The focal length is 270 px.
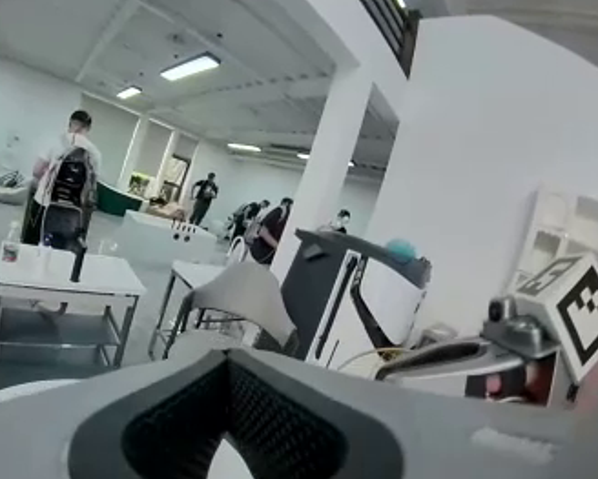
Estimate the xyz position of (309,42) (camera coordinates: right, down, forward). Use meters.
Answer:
(0.176, -1.827, 2.252)

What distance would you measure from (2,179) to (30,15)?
303.6 centimetres

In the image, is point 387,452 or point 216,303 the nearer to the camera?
point 387,452

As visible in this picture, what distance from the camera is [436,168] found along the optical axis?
8.624 ft

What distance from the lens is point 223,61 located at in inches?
112.30

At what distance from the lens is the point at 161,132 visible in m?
4.744

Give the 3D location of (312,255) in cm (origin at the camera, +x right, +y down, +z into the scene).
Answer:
(7.4, 8.7, 148.3)

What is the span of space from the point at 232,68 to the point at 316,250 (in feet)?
9.371

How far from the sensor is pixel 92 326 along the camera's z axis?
1245 millimetres

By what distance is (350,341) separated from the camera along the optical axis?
132.5 centimetres

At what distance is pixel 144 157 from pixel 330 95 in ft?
13.652

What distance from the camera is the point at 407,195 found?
2.740 m

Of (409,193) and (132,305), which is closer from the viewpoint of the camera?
(132,305)

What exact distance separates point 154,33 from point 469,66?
3502mm

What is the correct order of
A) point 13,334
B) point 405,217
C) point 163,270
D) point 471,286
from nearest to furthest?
point 13,334 → point 471,286 → point 405,217 → point 163,270

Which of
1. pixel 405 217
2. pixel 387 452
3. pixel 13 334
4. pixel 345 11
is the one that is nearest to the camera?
pixel 387 452

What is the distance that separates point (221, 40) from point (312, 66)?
1024 mm

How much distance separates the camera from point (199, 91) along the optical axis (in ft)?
13.045

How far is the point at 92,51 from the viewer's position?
2740 mm

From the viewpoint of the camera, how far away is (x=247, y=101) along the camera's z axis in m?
3.637

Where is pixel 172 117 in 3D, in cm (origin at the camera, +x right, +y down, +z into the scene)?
(-244.7, -245.6, 473.9)

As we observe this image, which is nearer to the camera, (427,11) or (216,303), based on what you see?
(216,303)

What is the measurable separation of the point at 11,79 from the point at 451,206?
6945 millimetres
